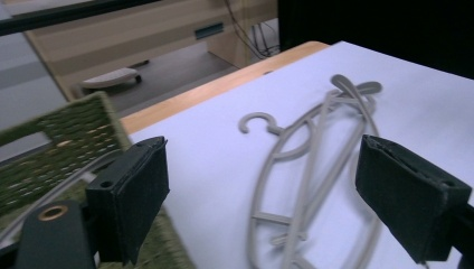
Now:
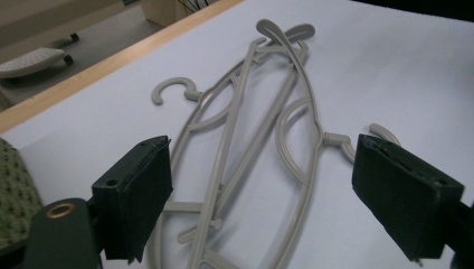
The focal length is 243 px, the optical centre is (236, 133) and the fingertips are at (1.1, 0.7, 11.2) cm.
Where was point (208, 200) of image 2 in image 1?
[296, 215]
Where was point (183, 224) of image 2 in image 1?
[271, 232]
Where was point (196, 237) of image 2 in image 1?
[287, 242]
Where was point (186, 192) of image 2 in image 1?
[272, 207]
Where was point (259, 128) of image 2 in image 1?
[334, 164]
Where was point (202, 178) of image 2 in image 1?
[286, 198]
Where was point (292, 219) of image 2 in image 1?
[364, 244]
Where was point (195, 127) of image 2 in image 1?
[277, 156]
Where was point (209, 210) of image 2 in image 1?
[296, 223]
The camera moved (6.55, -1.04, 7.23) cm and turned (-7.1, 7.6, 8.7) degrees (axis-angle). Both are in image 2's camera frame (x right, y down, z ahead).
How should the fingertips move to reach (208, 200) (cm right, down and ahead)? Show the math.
In image 1: (296, 215)
Lens distortion: small
With the camera's turn undone = (296, 215) rotated by (7.1, -7.6, -8.7) degrees = (270, 174)
Shift in x = 270 - 208 = 62 px
Pixels from centre = 270 - 236 = 34 px
Depth = (focal length * move right - pixels from centre * move ahead) / shift = (243 * 6.55 - 34 * 7.23) / 62 = (1591.65 - 245.82) / 62 = 1345.83 / 62 = 21.7 cm
Right of the camera = (x - centre x) * depth / focal length = (208 - 236) * 21.7 / 243 = -2.5 cm
Down from the camera = (y - centre y) * depth / focal length = (200 - 133) * 21.7 / 243 = 6.0 cm
Offset = (right, down, depth) - fingertips = (-2.5, 6.0, 21.7) - (1.1, 0.7, 11.2) = (-3.6, 5.3, 10.5) cm
Would the fingertips close on that exact spot? no
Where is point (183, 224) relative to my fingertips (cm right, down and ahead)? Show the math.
In image 1: (271, 232)
Lens distortion: small
With the camera's turn undone = (271, 232) rotated by (7.1, -7.6, -8.7) degrees = (249, 194)
Shift in x = 249 - 183 = 66 px
Pixels from centre = 249 - 236 = 13 px
Depth = (focal length * move right - pixels from centre * move ahead) / shift = (243 * 6.55 - 13 * 7.23) / 66 = (1591.65 - 93.99) / 66 = 1497.66 / 66 = 22.7 cm
Right of the camera = (x - centre x) * depth / focal length = (183 - 236) * 22.7 / 243 = -5.0 cm
Down from the camera = (y - centre y) * depth / focal length = (224 - 133) * 22.7 / 243 = 8.5 cm
Offset = (right, down, depth) - fingertips = (-5.0, 8.5, 22.7) - (1.1, 0.7, 11.2) = (-6.1, 7.8, 11.5) cm
Would the fingertips close on that exact spot? no
